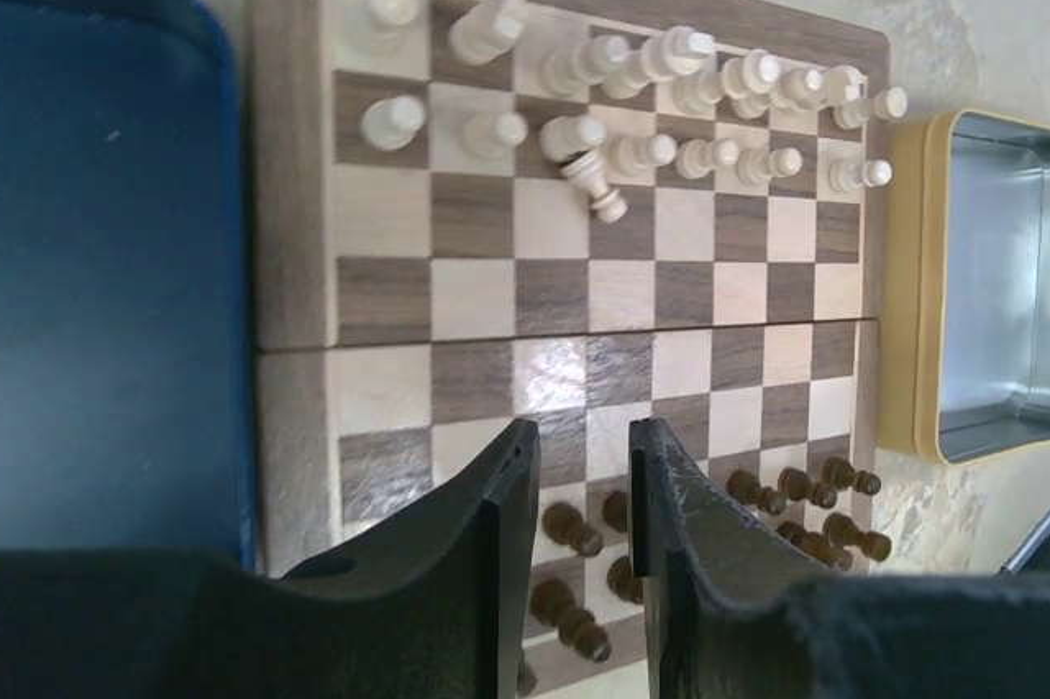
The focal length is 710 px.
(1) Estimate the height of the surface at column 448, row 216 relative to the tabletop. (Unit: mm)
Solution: 29 mm
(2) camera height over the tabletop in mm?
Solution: 272 mm
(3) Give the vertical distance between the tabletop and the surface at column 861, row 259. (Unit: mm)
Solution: 26 mm
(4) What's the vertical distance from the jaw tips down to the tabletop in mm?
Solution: 143 mm
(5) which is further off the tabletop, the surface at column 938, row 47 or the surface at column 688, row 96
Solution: the surface at column 688, row 96
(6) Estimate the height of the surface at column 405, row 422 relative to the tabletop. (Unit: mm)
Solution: 29 mm
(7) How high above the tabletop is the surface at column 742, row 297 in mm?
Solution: 27 mm
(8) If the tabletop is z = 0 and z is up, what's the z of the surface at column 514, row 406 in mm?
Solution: 28 mm
